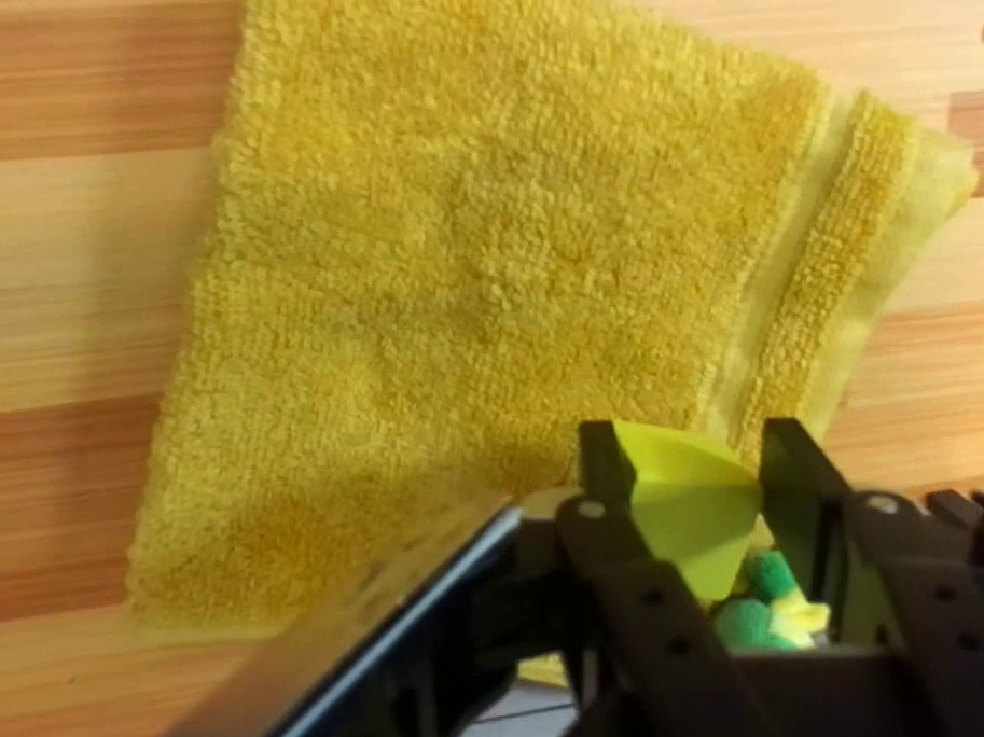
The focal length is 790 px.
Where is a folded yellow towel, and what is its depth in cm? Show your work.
Position in the image: (486, 237)
Endpoints: (197, 277), (835, 411)
Apparent size = √((835 - 197)² + (411 - 277)²) = 652 px
Physical size ≈ 16.8 cm
Distance = focal length × physical size / apparent size = 790 × 16.8 / 652 = 20.4 cm
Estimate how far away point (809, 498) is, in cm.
13.9
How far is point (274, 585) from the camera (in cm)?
20.8
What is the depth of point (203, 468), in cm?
19.1
